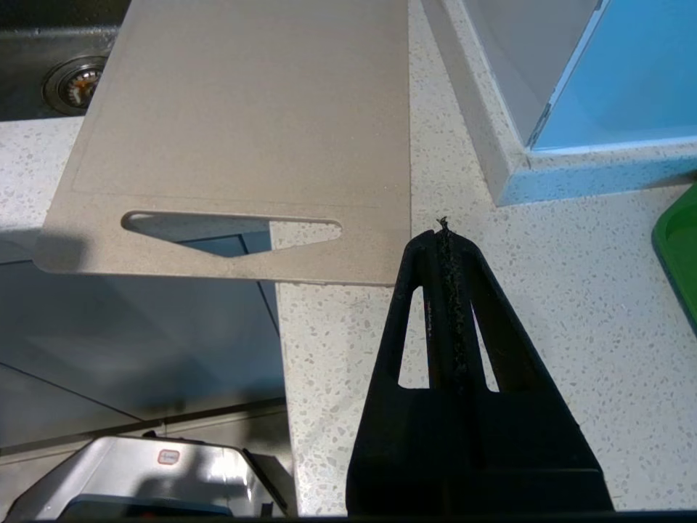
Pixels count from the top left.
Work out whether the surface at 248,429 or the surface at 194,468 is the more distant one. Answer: The surface at 248,429 is further.
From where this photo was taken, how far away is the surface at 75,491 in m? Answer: Approximately 0.828 m.
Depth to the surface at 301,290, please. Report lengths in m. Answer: Around 0.325 m.
